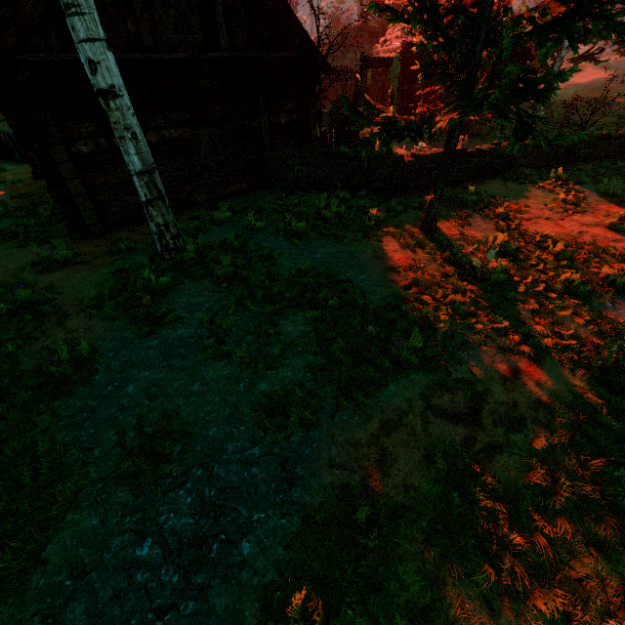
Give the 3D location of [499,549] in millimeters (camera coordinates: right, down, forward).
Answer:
(1910, 2418, 3191)

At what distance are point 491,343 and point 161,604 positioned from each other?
5.31 metres

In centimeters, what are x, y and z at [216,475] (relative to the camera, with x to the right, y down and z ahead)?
(-106, 179, 344)

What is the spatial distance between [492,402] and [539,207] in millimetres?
8061

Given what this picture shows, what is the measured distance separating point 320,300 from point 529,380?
3.49 metres

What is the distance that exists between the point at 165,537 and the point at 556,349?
19.6ft

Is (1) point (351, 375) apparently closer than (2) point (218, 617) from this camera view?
No

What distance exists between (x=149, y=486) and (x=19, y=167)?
18.4 meters

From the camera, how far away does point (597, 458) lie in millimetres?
3828

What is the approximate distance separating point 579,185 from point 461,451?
38.3ft

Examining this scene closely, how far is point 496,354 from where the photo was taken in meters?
5.00

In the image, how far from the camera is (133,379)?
174 inches

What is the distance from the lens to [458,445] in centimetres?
388

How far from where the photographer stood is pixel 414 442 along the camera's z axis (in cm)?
386

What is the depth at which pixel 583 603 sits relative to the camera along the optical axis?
9.64ft

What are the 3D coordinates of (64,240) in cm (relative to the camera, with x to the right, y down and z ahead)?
(-641, -186, 809)

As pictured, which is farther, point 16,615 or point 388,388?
point 388,388

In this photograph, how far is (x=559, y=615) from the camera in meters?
2.86

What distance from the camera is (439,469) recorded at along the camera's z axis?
3.67 m

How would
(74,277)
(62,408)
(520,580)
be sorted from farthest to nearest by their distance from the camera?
(74,277) → (62,408) → (520,580)

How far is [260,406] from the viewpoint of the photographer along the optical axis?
4.11 meters

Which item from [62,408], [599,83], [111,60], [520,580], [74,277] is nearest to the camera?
[520,580]

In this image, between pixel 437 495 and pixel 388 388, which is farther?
pixel 388 388
